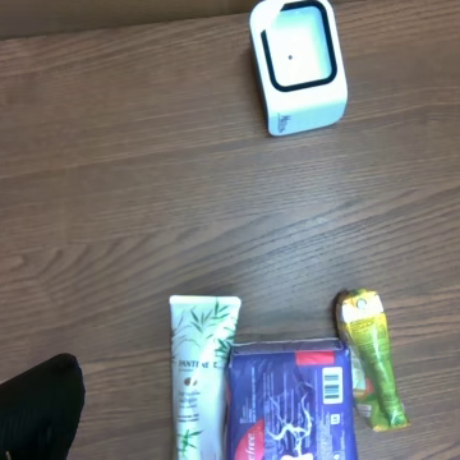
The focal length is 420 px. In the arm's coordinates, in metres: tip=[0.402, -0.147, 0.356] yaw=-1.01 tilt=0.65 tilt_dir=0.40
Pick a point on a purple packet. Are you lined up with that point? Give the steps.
Purple packet: pixel (289, 376)
Spot straight below the gripper: (249, 322)
Gap right in the picture ≈ 0.038 m
Gap up in the picture ≈ -0.047 m
Picture right, in the arm's axes = (cos(yaw), sin(yaw)) = (cos(-1.01), sin(-1.01)) = (0.532, -0.847)
Picture up, in the arm's axes = (-sin(yaw), cos(yaw)) = (0.847, 0.532)
Move = gap right * picture right + gap up * picture up = 0.038 * (0.532, -0.847) + (-0.047) * (0.847, 0.532) = (-0.020, -0.057) m
Target = tip + move = (0.402, -0.147) + (-0.020, -0.057) = (0.382, -0.204) m
Length of the move = sqrt((-0.020)^2 + (-0.057)^2) = 0.060 m
Lined up (within 0.02 m)? 0.060 >= 0.02, so no
